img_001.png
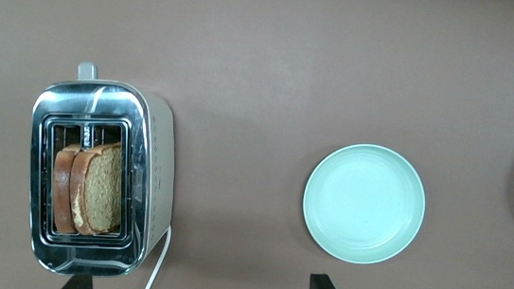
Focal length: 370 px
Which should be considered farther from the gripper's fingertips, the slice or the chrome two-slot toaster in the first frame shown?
The chrome two-slot toaster.
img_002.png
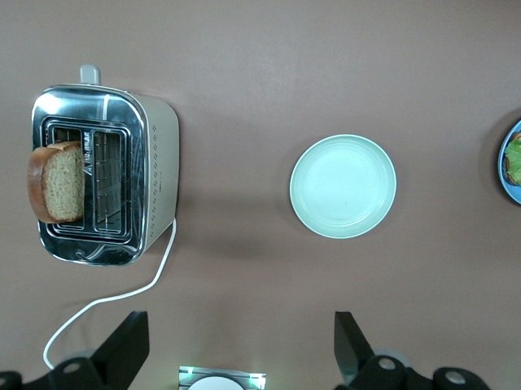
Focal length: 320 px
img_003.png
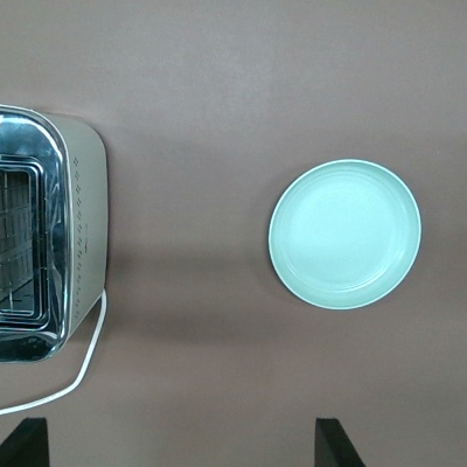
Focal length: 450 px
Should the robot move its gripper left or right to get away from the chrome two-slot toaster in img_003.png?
Right.
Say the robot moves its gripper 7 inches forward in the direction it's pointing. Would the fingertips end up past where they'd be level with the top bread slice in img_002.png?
No.
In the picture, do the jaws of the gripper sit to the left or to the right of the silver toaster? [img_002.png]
Right.
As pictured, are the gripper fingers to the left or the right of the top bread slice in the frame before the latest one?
Right.
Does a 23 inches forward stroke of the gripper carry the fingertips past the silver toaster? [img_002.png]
Yes.
